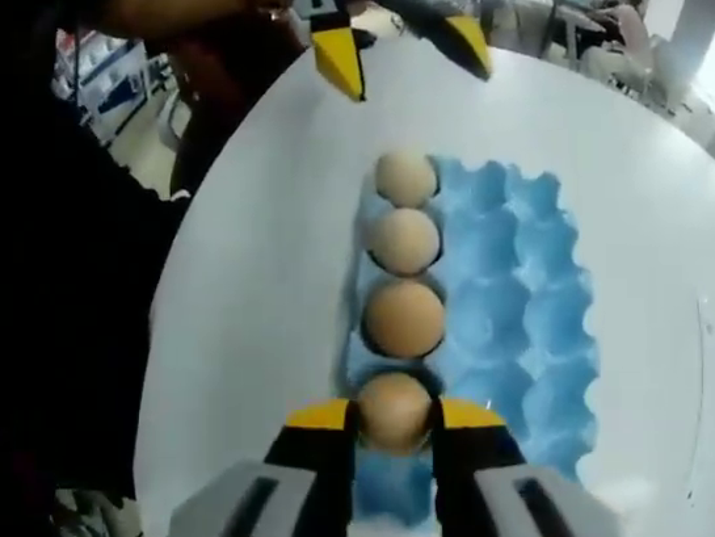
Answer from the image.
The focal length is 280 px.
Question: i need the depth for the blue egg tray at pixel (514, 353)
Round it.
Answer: About 13 cm

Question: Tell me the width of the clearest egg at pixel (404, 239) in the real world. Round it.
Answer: About 4 cm

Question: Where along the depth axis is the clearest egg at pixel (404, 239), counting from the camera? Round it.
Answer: About 14 cm

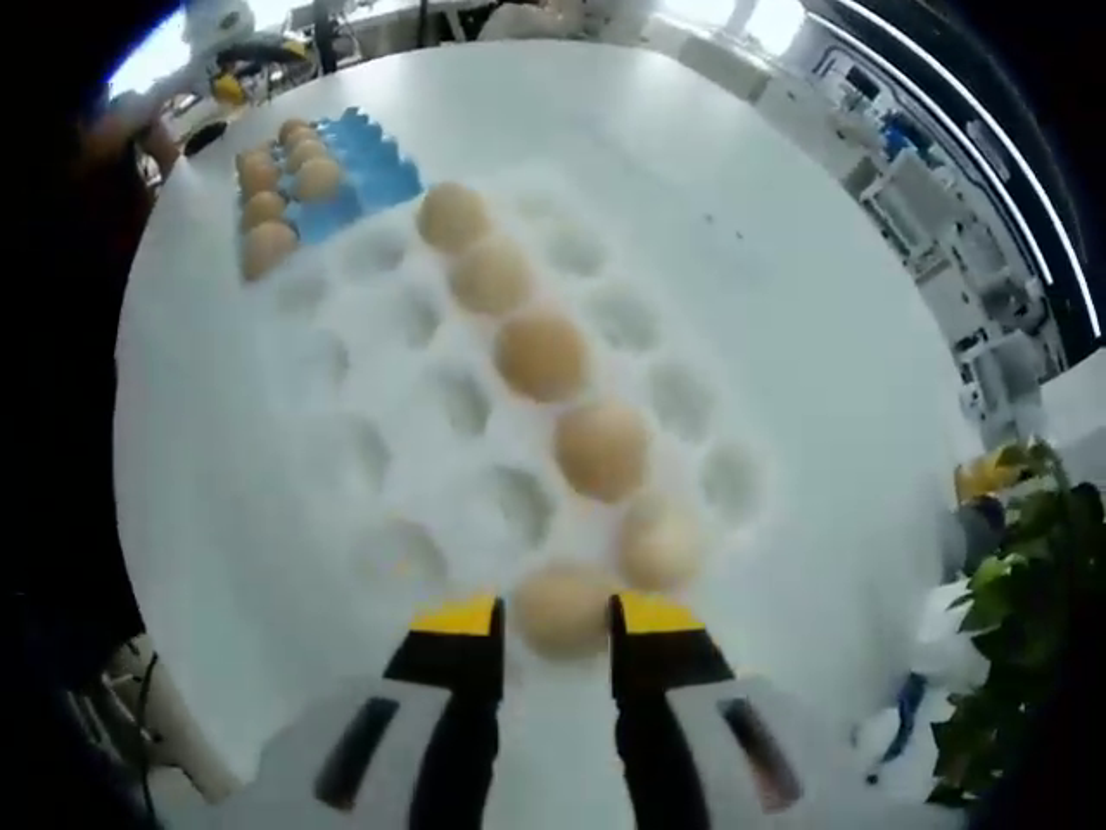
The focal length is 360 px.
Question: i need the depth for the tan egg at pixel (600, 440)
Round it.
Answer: About 15 cm

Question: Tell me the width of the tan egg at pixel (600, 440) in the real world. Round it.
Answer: About 4 cm

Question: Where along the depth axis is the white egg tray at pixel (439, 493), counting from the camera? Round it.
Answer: About 15 cm

